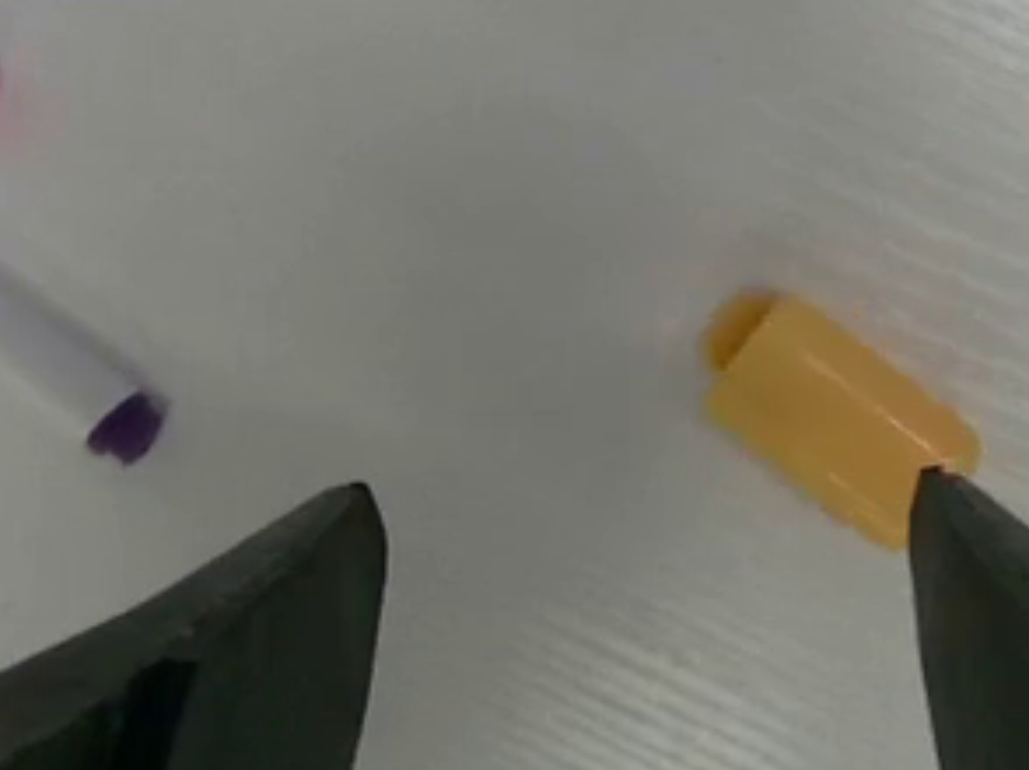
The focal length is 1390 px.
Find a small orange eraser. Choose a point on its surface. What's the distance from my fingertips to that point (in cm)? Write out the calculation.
Where the fingertips would meet: at (644, 508), depth ≈ 14.9 cm
Small orange eraser: at (838, 414), depth ≈ 21.5 cm
Ahead = object depth - fingertip depth = 21.5 - 14.9 = 6.6 cm
Right of the fingertips ≈ 2.8 cm
Down from the fingertips ≈ -0.6 cm
Straight-line distance = √(ahead² + right² + down²) = √(6.6² + 2.8² + (-0.6)²) = 7.2 cm
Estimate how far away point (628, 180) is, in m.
0.221
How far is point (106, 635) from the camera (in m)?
0.101
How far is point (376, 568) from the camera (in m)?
0.148
